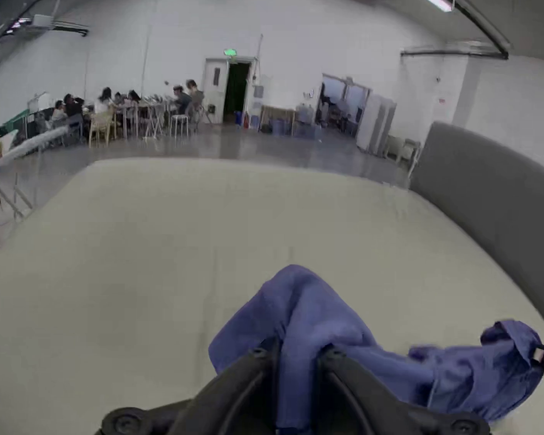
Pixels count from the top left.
I'd like to know how much farther the spot at x=307, y=59 is than the spot at x=427, y=195 from where the camera is. Tell me briefly.
Answer: Looks like 4.516 m.
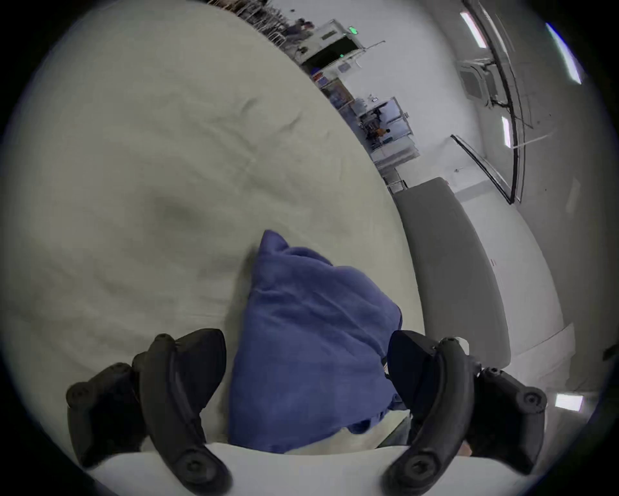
I'd like to know how much farther the spot at x=416, y=152 is than the spot at x=347, y=250 from where the camera is. Tell me briefly.
Answer: Looks like 5.001 m.
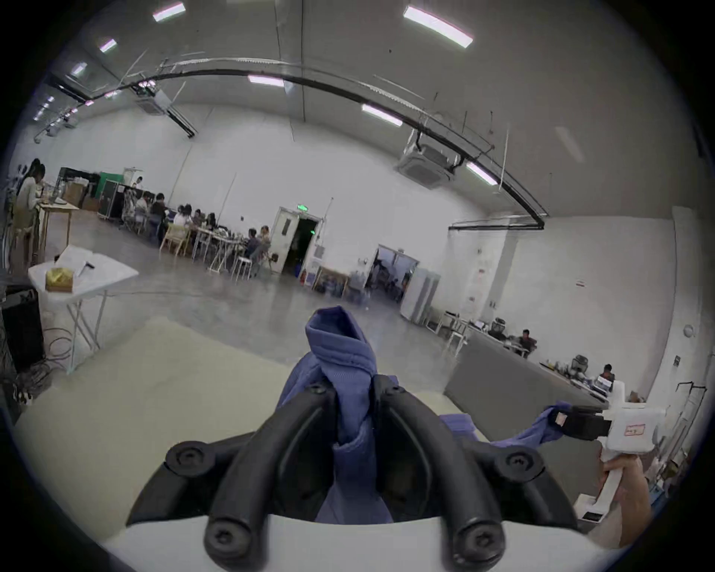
I'd like to know how much farther the spot at x=323, y=302 is than the spot at x=261, y=337 from where the camera is. Tell me briefly.
Answer: Looks like 3.068 m.
